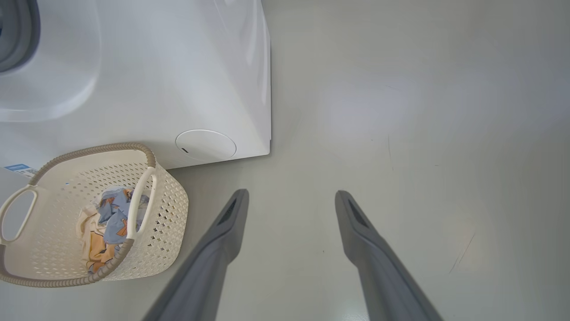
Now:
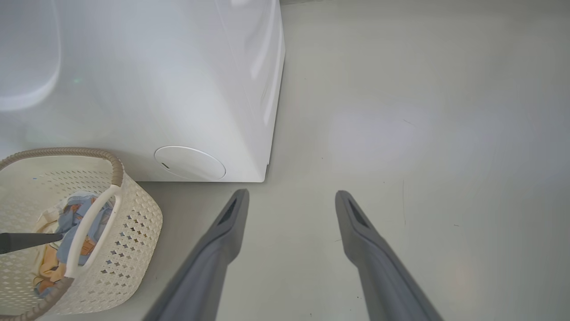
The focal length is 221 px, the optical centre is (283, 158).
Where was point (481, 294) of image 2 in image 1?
[459, 216]
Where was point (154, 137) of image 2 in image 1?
[175, 126]
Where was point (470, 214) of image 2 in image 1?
[446, 155]
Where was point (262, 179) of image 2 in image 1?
[267, 152]
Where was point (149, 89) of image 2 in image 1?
[171, 83]
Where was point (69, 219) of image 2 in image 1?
[108, 209]
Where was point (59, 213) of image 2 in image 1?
[96, 207]
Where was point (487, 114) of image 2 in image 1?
[457, 71]
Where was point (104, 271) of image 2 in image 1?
[152, 237]
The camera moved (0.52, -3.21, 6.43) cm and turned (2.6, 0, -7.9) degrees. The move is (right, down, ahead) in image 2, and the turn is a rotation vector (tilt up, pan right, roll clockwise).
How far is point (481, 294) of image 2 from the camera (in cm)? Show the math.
In image 1: (459, 216)
Lens distortion: too large to triangulate
Estimated depth ≈ 27.2 cm
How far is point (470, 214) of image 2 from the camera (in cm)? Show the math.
In image 1: (446, 155)
Lens distortion: too large to triangulate
Estimated depth ≈ 32.7 cm
